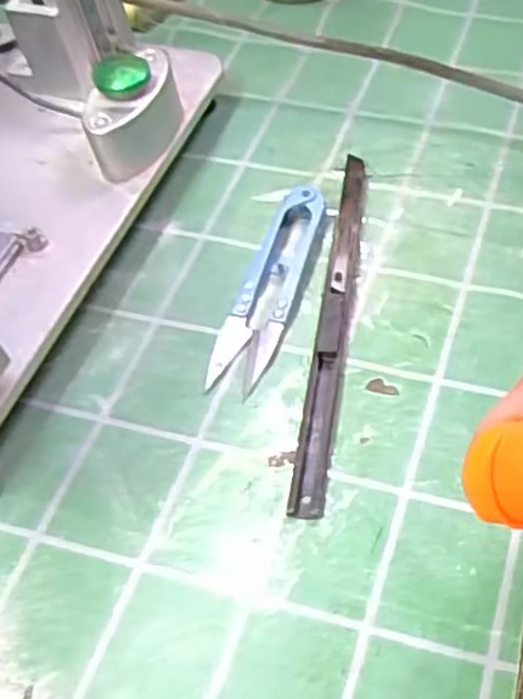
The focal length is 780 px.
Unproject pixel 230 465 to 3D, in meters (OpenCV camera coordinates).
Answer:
(-0.010, 0.041, 0.275)

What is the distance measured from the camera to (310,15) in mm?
448

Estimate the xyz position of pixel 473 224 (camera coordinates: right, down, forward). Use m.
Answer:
(0.092, -0.053, 0.328)

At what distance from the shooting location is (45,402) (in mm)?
307

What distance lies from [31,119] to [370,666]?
0.929 feet

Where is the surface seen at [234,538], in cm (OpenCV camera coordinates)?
(-0.8, 6.3, 25.9)

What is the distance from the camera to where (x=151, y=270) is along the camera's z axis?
1.113 ft

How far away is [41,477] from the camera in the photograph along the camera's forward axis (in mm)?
286

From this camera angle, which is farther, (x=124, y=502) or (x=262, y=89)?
(x=262, y=89)

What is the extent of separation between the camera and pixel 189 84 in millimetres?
382

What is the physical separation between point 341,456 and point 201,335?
7.9cm

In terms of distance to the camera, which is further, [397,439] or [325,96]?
[325,96]

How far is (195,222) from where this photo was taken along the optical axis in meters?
0.354

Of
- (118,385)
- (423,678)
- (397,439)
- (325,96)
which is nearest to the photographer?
(423,678)

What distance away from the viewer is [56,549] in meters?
0.268

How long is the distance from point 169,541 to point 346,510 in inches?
2.33

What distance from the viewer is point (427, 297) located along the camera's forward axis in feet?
1.009

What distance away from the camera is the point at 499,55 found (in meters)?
0.398

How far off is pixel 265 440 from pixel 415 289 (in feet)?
0.293

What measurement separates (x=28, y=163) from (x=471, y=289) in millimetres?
199

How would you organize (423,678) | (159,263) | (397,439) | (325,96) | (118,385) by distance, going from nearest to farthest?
(423,678) < (397,439) < (118,385) < (159,263) < (325,96)

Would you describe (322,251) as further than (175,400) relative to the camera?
Yes

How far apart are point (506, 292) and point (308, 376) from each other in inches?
3.43
